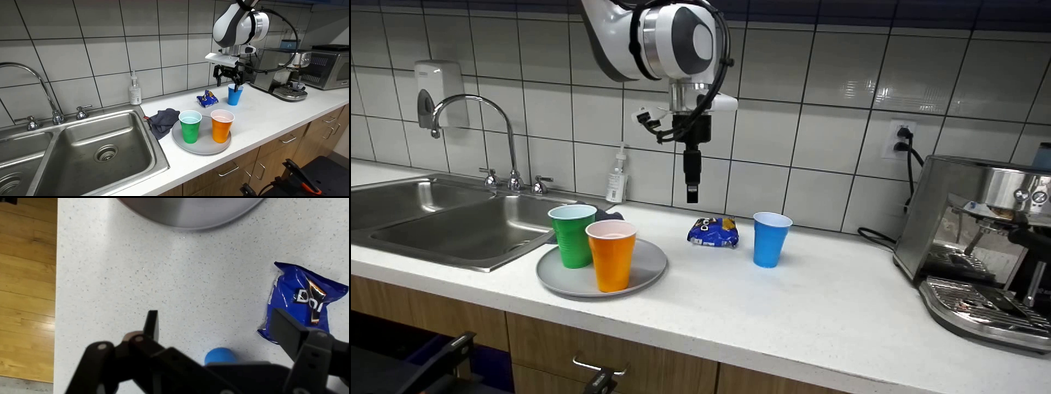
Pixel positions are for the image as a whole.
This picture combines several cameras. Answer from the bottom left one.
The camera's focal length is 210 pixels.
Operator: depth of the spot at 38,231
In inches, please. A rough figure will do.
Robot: approximately 44 in
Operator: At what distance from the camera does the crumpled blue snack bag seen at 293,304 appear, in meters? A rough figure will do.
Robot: approximately 0.31 m
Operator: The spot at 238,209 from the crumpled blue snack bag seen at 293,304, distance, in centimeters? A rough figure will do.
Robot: approximately 16 cm
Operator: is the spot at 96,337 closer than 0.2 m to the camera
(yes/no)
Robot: no
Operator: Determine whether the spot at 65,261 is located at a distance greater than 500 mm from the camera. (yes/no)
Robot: no
